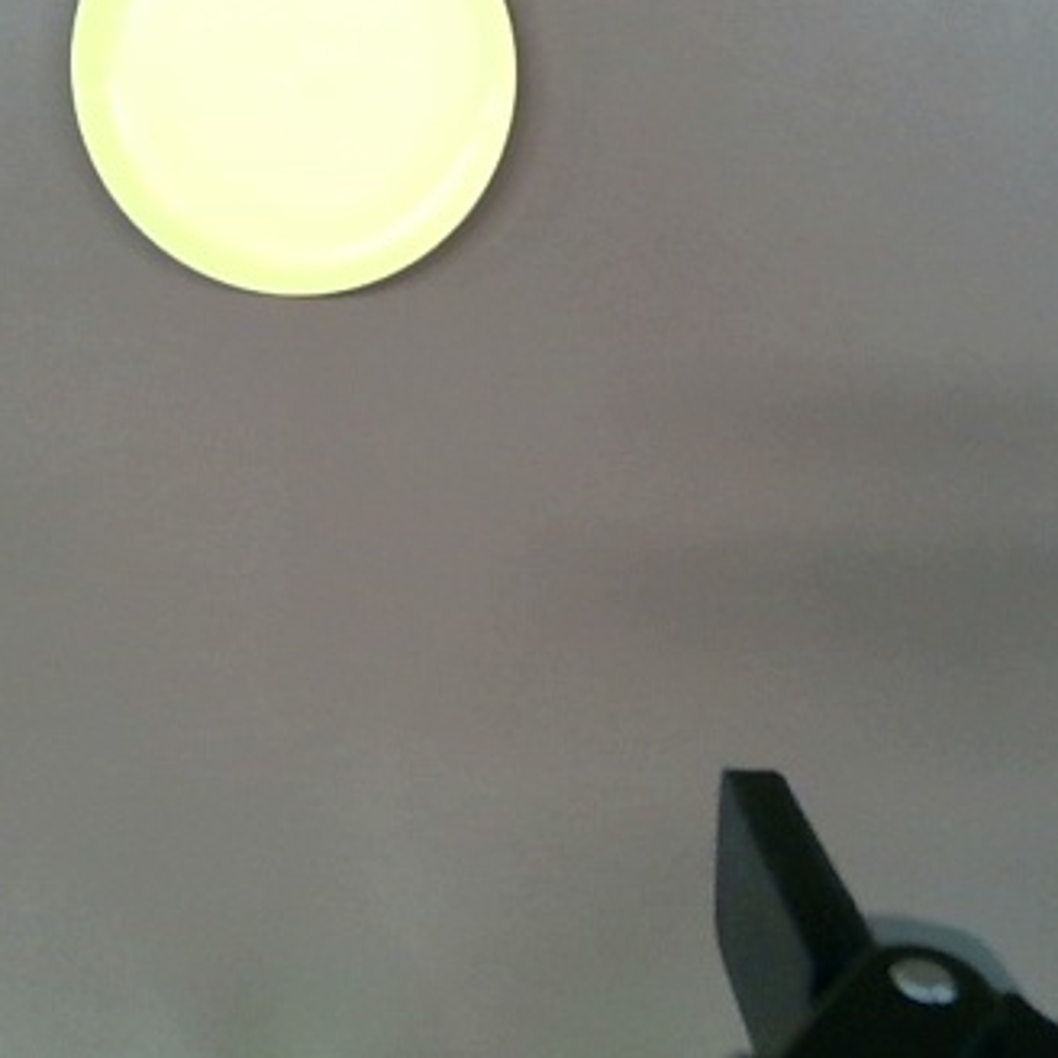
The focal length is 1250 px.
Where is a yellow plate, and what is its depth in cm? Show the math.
Pixel: (295, 66)
Edge pixels: (72, 69), (517, 69)
Apparent span = 517 - 72 = 445 px
Physical span ~ 18.6 cm
Distance = focal length * physical span / apparent span = 1250 * 18.6 / 445 = 52.2 cm
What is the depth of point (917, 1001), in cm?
10.1
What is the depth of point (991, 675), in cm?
58.8
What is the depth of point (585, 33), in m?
0.530
